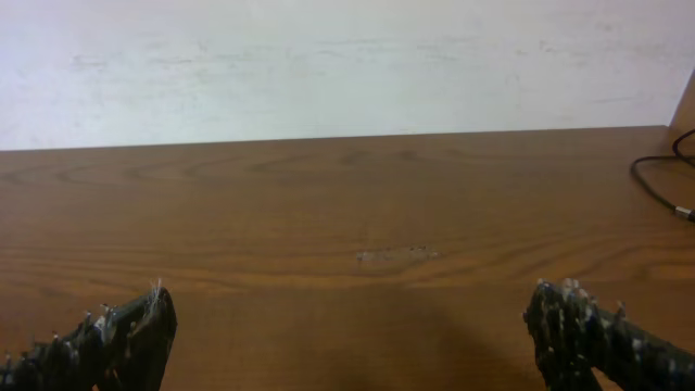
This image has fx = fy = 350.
- The spot at pixel (307,39) is how far from the camera? Answer in centimeters. Round it.
= 53
- Tell me the distance between the spot at pixel (307,39) and the spot at pixel (644,297). Answer in centimeters. Round it.
= 51
- What's the camera's distance to the spot at pixel (265,222)? Answer in centimeters. Round it.
= 41
